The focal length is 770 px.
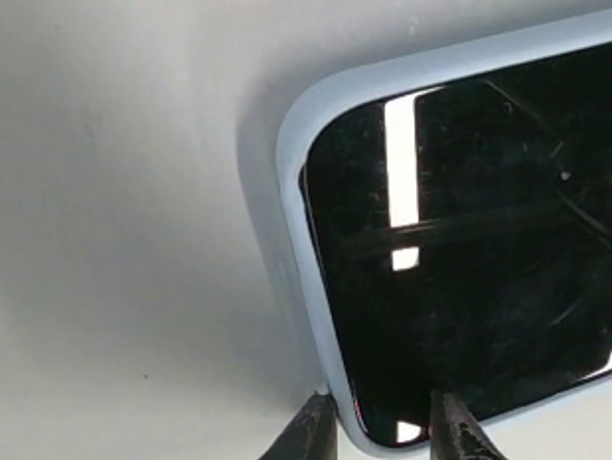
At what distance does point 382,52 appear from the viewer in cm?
13.0

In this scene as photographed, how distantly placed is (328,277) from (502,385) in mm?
47

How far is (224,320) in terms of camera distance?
13.9 cm

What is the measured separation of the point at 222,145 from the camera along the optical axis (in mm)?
129

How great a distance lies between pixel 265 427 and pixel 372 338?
30mm

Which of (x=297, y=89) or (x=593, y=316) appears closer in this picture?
(x=297, y=89)

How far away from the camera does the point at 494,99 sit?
0.412ft

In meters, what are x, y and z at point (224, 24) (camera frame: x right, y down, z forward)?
(-0.012, -0.031, 0.123)

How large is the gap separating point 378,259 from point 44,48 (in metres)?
0.059

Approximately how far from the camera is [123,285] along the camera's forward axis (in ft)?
0.434

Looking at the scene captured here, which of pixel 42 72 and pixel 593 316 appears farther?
pixel 593 316

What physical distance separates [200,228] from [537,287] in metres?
0.063

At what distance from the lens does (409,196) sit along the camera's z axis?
12.8cm

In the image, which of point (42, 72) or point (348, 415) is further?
point (348, 415)

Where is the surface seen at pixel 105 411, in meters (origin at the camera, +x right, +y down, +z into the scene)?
(-0.036, 0.032, 0.139)

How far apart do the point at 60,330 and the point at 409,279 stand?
0.059m

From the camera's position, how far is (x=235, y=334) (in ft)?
0.461

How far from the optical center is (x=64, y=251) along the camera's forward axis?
0.419 ft

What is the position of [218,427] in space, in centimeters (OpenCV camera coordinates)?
(-1.7, 3.7, 14.6)

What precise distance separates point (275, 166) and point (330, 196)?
0.013 m

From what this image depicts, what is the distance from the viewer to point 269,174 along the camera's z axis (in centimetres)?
13.3
